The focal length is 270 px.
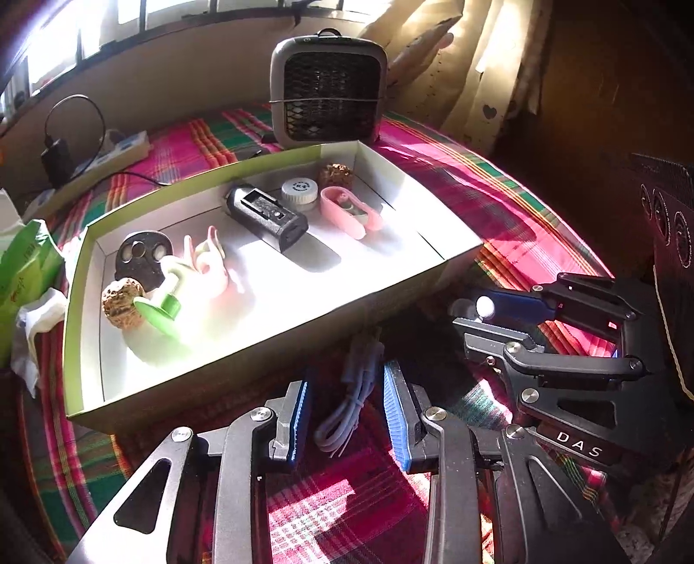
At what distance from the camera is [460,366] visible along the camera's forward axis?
136 mm

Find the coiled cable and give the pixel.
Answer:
[349,401]

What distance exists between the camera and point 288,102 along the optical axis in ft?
0.673

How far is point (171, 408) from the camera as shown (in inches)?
3.71

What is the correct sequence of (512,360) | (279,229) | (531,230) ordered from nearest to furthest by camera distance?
(512,360), (279,229), (531,230)

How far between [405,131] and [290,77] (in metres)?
0.220

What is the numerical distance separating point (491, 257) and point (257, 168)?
0.198m

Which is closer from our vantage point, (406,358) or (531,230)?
(406,358)

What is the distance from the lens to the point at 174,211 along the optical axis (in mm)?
166

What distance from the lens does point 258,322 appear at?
137mm

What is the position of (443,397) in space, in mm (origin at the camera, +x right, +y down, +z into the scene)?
(50, 53, 125)

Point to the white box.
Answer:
[433, 256]

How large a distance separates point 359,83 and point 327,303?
0.715 feet

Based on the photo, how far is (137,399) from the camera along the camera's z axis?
0.075 m

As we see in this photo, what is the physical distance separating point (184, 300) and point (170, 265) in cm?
2.0

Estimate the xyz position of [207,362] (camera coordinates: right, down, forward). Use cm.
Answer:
(-5.0, 2.4, 8.5)

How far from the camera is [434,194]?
0.236 metres

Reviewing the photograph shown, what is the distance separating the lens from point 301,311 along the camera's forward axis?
144 mm

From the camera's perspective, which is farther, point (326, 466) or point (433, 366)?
point (433, 366)
